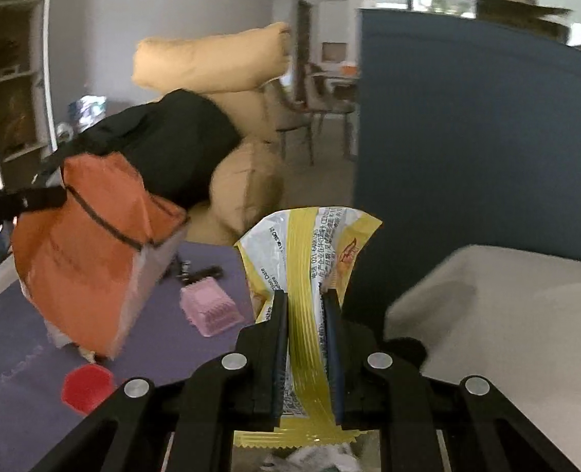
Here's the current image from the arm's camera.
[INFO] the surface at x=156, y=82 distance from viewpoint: 107 cm
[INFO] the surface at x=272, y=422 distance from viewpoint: 7 cm
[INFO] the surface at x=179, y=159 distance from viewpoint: 78 cm
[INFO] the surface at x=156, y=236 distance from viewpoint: 16 cm
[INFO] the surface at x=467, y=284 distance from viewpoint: 30 cm
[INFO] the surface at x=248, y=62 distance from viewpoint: 101 cm
